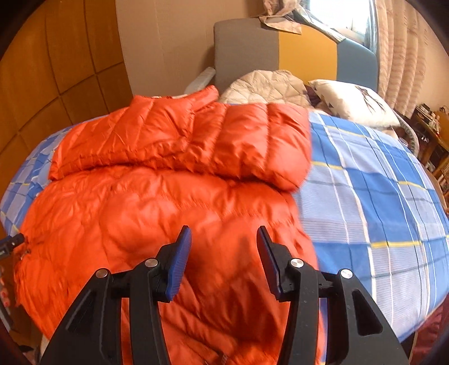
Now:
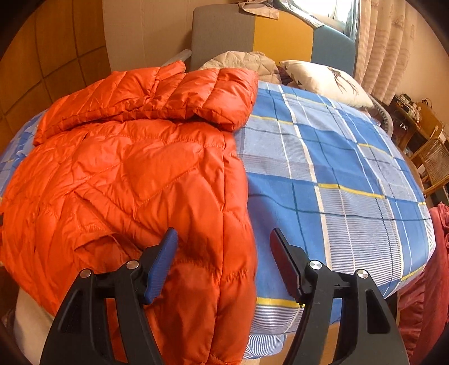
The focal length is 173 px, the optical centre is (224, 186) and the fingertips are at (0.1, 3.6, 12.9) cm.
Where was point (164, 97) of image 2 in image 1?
[209, 144]
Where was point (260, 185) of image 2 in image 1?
[322, 256]
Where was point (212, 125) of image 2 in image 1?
[272, 187]
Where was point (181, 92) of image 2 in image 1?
[232, 141]
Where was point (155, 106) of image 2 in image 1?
[199, 158]
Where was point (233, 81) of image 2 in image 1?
[288, 125]
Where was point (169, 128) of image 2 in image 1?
[222, 192]
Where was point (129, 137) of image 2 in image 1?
[171, 202]
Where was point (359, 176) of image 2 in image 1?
[402, 225]
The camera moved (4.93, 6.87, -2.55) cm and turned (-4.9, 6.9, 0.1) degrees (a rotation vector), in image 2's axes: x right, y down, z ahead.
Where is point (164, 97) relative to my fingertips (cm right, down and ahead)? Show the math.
Match in image 1: (209, 144)
Lens distortion: too large to triangulate
Estimated depth ~ 23.8 cm
Right of the camera ~ -9.6 cm
Down from the camera ~ -14.3 cm
From the fingertips = (right, down, depth) - fingertips = (-9.6, -14.3, 23.8) - (0.1, 3.6, 12.9) = (-9.7, -17.9, 10.9) cm
Would the fingertips close on that exact spot? no
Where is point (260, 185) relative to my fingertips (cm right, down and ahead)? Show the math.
Match in image 1: (322, 256)
Lens distortion: too large to triangulate
Estimated depth ~ 20.6 cm
Right of the camera = (x - centre x) * depth / focal length = (260 - 224) * 20.6 / 173 = 4.3 cm
Down from the camera = (y - centre y) * depth / focal length = (185 - 186) * 20.6 / 173 = -0.1 cm
From the fingertips = (right, down, depth) - fingertips = (4.3, -0.1, 20.6) - (0.1, 3.6, 12.9) = (4.2, -3.7, 7.7) cm
Would the fingertips close on that exact spot? no
